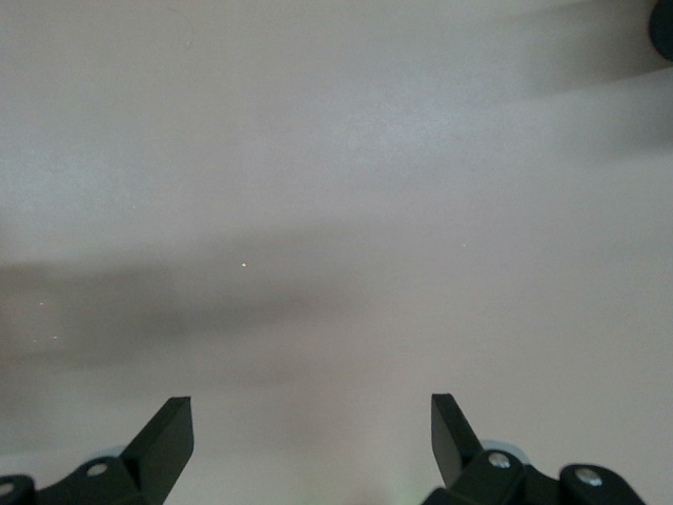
Q1. Tell me the distance between the camera and point (357, 28). Measure in centimetres.
A1. Approx. 52 cm

Q2. Along the viewing direction, how far away is point (155, 274) in centimetres?
A2. Approx. 59 cm

Q3. If I'm looking through this camera, how far away is point (599, 152) in centimetres?
A3. Approx. 54 cm

Q4. Camera-to-point (370, 235) range in centimetres?
A4. Approx. 57 cm

Q5. How distant is point (28, 244) from point (357, 28) in centimetres?
A5. Approx. 55 cm

